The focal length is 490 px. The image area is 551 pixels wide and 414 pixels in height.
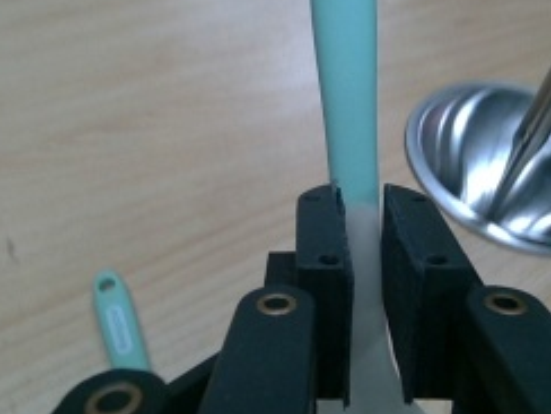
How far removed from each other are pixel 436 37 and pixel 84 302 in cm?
31.8

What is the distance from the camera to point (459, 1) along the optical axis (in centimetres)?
41.8

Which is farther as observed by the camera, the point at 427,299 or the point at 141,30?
the point at 141,30

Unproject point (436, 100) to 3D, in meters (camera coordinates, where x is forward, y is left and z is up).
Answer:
(0.326, -0.110, 0.072)

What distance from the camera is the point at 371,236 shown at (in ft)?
0.32

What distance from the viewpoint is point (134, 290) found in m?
0.24

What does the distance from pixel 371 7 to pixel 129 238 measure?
193 mm

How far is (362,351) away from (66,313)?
179 millimetres

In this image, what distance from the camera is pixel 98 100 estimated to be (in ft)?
1.06

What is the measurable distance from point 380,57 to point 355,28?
0.28 meters

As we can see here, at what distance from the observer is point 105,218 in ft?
0.87

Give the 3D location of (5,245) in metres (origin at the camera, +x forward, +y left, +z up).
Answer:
(0.255, 0.135, -0.019)

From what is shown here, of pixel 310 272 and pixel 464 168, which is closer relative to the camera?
pixel 310 272

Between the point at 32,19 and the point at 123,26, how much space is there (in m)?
0.07

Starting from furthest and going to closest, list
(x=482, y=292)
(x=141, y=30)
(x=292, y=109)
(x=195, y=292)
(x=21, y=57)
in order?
(x=141, y=30), (x=21, y=57), (x=292, y=109), (x=195, y=292), (x=482, y=292)

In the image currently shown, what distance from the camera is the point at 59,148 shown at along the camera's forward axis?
29.6cm

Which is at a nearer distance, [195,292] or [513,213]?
[195,292]

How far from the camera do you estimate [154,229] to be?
262 mm

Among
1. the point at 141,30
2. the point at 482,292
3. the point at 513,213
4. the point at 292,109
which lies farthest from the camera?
the point at 141,30

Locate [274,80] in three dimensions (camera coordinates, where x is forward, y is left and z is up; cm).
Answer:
(34.2, 0.0, 8.8)

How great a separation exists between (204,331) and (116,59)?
0.709 ft

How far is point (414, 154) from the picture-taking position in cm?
29.4

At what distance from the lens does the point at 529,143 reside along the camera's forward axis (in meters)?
0.28
